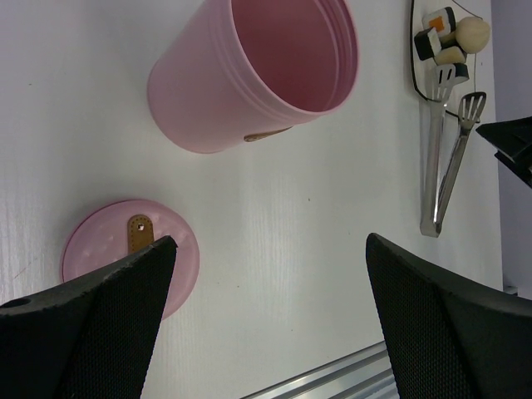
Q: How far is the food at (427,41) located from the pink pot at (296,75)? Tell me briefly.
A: Approximately 361mm.
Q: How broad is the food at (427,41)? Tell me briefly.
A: 37mm wide.
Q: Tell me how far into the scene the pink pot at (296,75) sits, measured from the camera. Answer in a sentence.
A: It's roughly 275mm from the lens.
